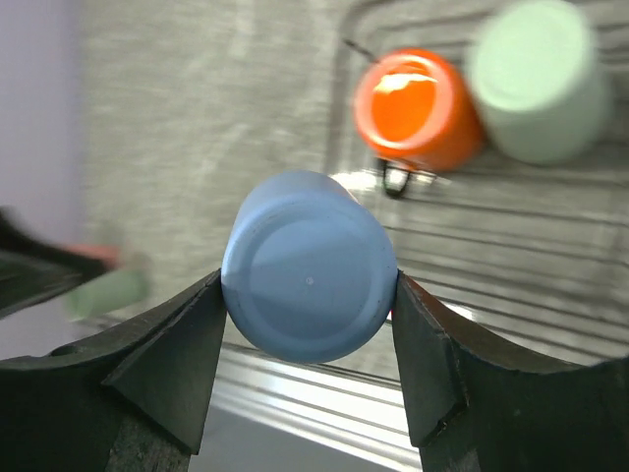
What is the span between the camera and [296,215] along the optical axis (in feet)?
0.412

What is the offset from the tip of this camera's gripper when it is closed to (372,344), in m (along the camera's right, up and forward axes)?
(0.062, -0.105, 0.284)

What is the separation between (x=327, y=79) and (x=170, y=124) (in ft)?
0.994

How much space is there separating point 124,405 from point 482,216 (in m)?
0.351

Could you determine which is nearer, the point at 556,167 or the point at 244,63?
the point at 556,167

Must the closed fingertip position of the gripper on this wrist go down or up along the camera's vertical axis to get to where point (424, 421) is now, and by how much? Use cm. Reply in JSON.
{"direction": "down", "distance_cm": 2.9}

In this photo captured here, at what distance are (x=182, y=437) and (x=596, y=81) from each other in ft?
0.859

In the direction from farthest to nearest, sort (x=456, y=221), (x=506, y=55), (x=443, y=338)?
(x=456, y=221) > (x=506, y=55) > (x=443, y=338)

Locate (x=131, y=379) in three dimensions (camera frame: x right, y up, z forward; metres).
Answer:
(-0.037, -0.028, 0.075)

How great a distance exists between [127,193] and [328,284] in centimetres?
67.7

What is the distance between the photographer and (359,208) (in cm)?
12.8

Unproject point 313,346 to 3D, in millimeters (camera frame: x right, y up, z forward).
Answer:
(-3, -39, 134)

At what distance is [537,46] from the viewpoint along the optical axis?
0.661 feet

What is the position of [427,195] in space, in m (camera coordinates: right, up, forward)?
(0.107, 0.040, 0.394)

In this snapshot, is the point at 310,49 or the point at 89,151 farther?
the point at 89,151

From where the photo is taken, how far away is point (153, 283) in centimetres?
66.1

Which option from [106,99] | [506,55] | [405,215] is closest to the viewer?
[506,55]

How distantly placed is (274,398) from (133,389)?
478mm

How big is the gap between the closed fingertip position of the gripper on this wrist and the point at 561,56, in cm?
17.5

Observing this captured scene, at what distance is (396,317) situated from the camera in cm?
13.3

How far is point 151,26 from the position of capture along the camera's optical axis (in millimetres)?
645

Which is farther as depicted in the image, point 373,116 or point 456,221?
point 456,221

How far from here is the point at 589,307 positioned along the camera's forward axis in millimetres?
320

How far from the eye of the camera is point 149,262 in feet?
2.181

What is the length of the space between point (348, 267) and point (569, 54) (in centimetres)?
16.8

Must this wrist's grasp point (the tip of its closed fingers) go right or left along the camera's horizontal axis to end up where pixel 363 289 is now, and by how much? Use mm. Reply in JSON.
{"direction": "right", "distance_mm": 19}

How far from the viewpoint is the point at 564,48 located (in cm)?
19.5
